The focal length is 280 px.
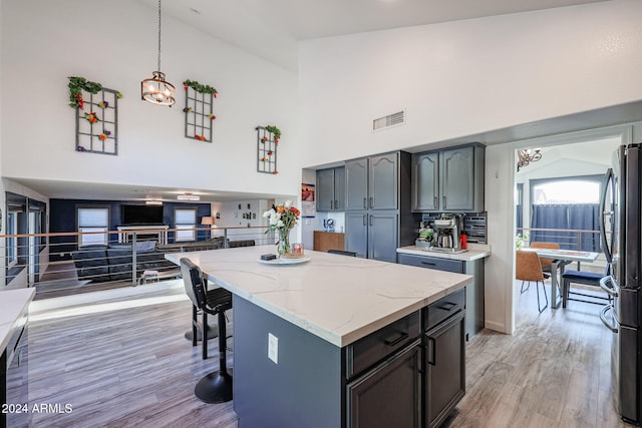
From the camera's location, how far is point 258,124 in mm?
6062

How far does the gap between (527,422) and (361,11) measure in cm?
401

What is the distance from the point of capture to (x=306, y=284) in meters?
1.63

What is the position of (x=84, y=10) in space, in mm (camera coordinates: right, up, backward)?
(-3482, 3001, -4078)

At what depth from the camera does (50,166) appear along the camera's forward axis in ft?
12.5

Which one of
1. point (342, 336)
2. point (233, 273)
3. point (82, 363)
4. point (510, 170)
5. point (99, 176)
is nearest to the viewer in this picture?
point (342, 336)

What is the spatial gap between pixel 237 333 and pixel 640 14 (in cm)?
344

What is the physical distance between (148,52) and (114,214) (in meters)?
6.71

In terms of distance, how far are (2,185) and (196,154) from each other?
2479mm

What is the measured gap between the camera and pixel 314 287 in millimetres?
1564

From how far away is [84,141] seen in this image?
4039 mm

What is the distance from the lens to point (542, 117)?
2322 millimetres

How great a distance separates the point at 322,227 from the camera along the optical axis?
17.3 feet

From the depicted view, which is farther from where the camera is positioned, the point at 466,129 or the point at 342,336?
the point at 466,129

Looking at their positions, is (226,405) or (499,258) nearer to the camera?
(226,405)

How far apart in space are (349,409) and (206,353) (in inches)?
79.0

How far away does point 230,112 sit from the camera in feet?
18.5

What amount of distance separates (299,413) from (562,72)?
3.03 metres

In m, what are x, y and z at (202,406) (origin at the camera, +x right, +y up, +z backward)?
(-0.84, -1.36, -1.95)

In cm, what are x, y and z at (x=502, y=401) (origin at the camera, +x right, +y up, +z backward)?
(130, -135, -198)

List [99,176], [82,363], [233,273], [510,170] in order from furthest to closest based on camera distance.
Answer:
[99,176]
[510,170]
[82,363]
[233,273]

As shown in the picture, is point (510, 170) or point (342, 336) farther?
point (510, 170)

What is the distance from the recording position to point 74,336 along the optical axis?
3.00 m
